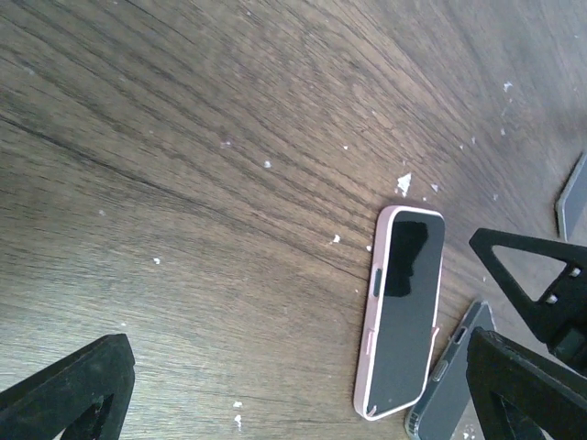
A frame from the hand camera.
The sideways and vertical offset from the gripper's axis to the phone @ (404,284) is 7.7cm right and 7.7cm down.
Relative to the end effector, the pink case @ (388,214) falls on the right.
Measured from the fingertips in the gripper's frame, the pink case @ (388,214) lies 6.1cm right, 2.7cm down and 15.3cm forward.
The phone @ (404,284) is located 18.0cm from the end effector's fingertips.
